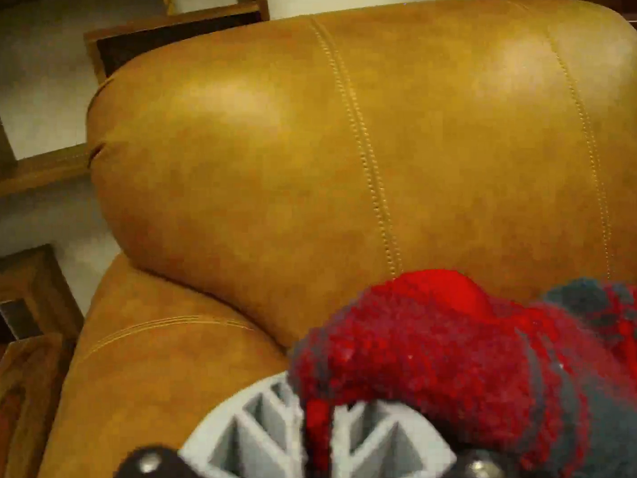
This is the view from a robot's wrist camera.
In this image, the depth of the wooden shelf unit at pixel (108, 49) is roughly 104.0 cm.
